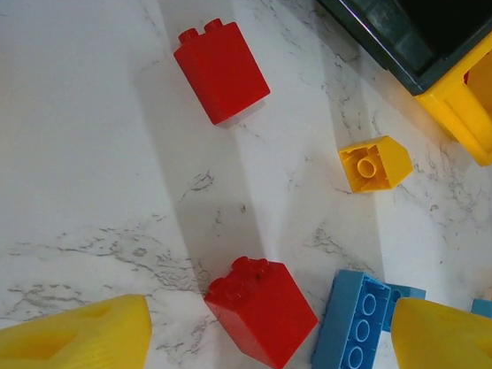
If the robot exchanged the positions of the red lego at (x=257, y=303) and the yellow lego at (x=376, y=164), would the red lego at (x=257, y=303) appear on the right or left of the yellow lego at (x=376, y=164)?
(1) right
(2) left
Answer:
1
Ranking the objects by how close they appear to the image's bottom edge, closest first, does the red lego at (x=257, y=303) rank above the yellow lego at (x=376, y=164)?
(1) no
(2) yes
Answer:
2
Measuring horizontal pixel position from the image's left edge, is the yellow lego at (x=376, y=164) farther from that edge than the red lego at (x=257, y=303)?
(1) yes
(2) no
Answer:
1
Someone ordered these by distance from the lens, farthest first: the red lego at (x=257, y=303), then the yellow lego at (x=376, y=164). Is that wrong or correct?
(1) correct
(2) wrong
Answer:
2
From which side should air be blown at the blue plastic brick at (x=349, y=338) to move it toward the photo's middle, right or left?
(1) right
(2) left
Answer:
1
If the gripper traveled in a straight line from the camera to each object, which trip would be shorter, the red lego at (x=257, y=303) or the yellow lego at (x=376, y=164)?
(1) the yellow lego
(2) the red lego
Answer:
2
